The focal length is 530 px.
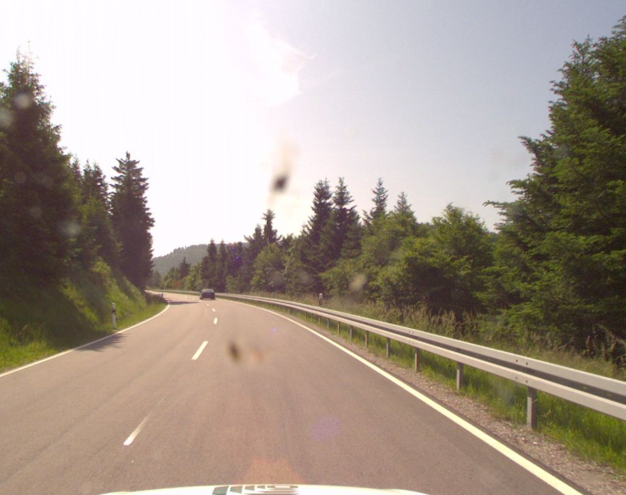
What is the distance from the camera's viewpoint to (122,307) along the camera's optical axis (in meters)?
33.8

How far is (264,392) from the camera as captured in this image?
24.9 ft

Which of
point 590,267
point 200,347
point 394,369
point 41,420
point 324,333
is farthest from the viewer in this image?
point 324,333

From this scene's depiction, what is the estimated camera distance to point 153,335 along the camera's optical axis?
17.2 metres

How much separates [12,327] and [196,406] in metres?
12.2

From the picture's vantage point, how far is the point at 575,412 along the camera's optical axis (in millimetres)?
5437

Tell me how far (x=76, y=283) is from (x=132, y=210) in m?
34.9

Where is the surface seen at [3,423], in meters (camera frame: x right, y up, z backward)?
(-3.69, -2.05, -5.70)

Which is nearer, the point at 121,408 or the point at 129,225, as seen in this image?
the point at 121,408

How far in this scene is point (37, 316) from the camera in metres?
17.7

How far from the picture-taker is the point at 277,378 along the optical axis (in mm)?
8735

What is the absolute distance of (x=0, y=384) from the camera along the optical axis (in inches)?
327

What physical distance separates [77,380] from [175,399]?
8.77 ft

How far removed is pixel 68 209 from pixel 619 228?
1965 cm

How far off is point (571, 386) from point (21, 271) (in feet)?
70.0

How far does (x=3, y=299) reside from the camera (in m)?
17.3

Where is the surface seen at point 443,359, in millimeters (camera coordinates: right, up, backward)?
(2154, -1913, -9234)

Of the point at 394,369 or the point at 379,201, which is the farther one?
the point at 379,201

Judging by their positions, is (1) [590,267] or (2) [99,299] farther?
(2) [99,299]

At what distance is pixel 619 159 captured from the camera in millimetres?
11976

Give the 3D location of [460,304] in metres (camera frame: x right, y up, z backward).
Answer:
(7.53, -3.04, -28.96)

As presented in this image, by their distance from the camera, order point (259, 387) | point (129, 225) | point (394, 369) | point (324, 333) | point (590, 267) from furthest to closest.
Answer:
point (129, 225) > point (324, 333) > point (590, 267) > point (394, 369) > point (259, 387)

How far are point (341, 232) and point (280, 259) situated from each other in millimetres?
22544
